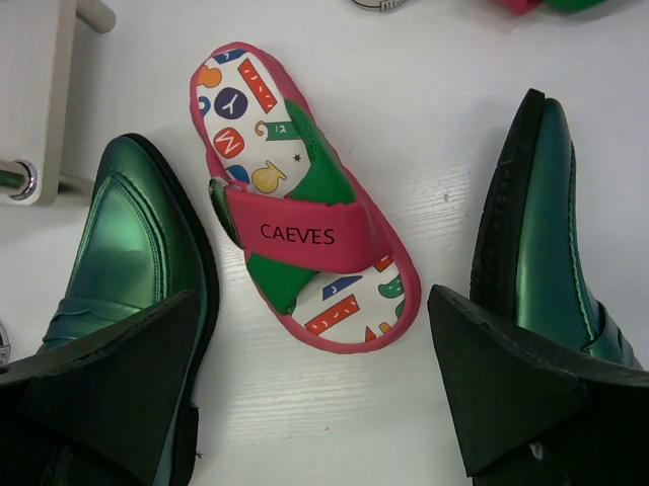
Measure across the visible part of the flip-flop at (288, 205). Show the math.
Actual span ≈ 24.6 cm
Opposite edges: (197, 70), (384, 346)
Apparent span = √((384 − 197)² + (346 − 70)²) = 333 px
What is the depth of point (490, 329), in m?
0.099
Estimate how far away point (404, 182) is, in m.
0.310
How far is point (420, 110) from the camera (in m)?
0.309
